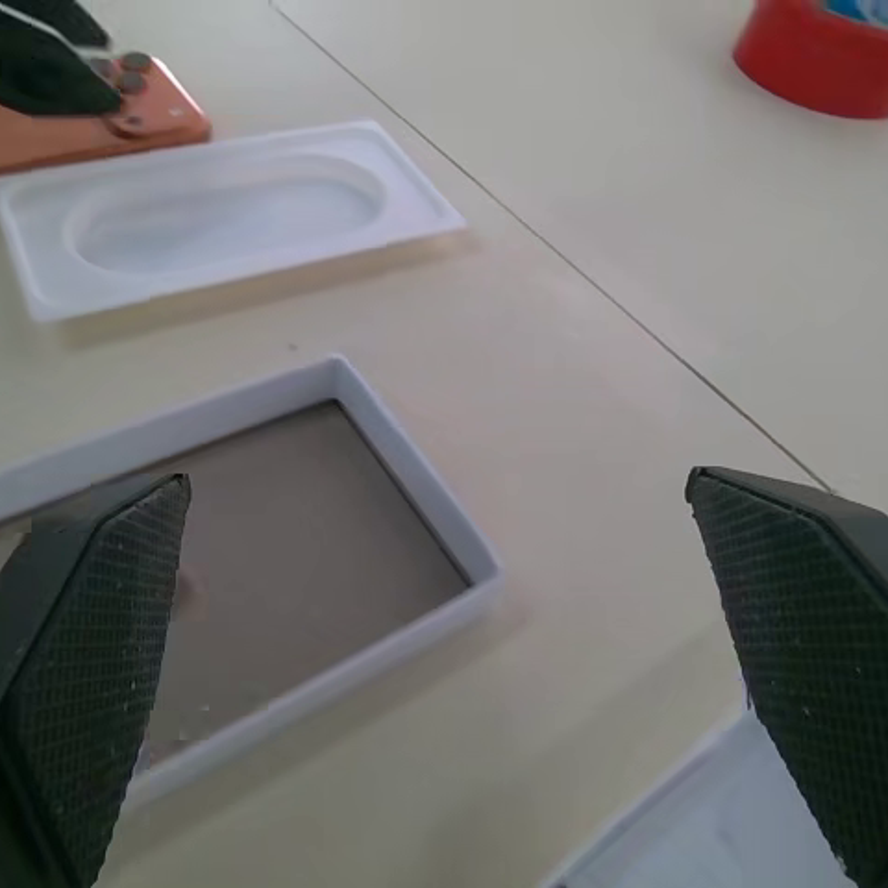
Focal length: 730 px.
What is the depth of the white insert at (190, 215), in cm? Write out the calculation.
True span ≈ 18.5 cm
Edge pixels: (9, 252), (419, 170)
Span in pixels = √((419 − 9)² + (252 − 170)²) = 418 px
Depth = focal length × true span / span in pixels = 730 × 18.5 / 418 = 32.3 cm
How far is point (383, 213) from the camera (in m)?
0.328
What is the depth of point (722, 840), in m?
0.178
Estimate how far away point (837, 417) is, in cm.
28.1
